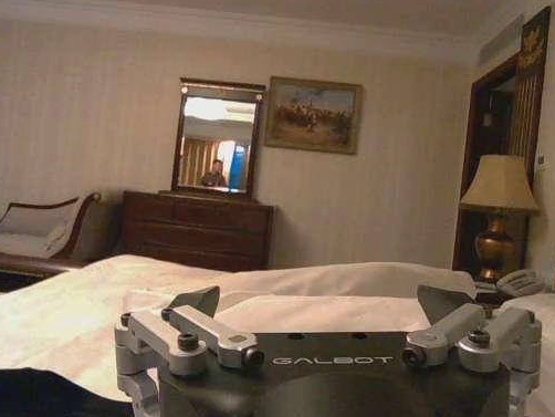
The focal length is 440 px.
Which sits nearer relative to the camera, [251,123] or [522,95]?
[522,95]

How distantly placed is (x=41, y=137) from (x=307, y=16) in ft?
8.092

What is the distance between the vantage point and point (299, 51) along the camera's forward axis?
362.8cm

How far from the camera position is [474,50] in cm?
352.7

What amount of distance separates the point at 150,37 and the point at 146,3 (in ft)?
0.870

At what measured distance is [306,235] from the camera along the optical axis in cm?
367.2

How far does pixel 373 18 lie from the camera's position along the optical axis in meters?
3.403

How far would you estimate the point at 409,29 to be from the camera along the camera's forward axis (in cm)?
350.8

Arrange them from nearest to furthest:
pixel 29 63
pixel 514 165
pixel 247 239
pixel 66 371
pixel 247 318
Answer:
pixel 247 318, pixel 66 371, pixel 514 165, pixel 247 239, pixel 29 63

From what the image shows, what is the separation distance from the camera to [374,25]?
3541 millimetres

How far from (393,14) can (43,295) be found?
10.226 feet

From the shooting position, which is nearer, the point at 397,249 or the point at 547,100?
the point at 547,100

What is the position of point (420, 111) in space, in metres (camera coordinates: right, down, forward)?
(1.203, -0.819, 3.589)

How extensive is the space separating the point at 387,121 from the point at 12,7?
333.7 cm

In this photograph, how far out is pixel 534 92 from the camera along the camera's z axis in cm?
246.1

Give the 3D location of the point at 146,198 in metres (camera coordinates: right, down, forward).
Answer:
(-0.971, -0.076, 3.270)

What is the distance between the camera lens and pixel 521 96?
2.620 meters

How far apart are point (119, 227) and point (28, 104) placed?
137.3cm

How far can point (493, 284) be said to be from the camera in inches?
86.58

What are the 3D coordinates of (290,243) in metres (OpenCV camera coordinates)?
(0.107, 0.296, 3.681)

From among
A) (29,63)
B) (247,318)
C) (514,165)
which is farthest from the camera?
(29,63)

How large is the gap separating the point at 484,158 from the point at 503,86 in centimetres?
123.2
